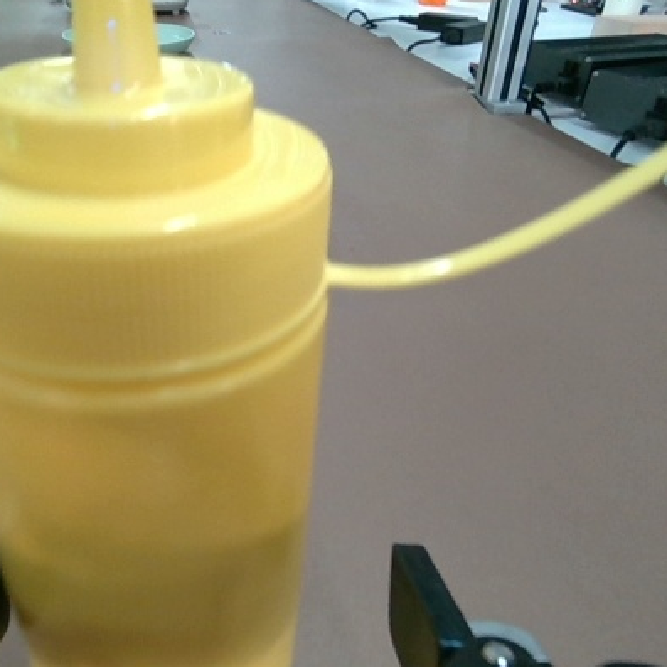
Which direction along the image's vertical axis must the gripper shift to point at the ribbed yellow bottle at <118, 229>? That's a move up.
Please report the left/right offset of the ribbed yellow bottle at <118, 229> from the gripper. It's 0.5 centimetres to the left.
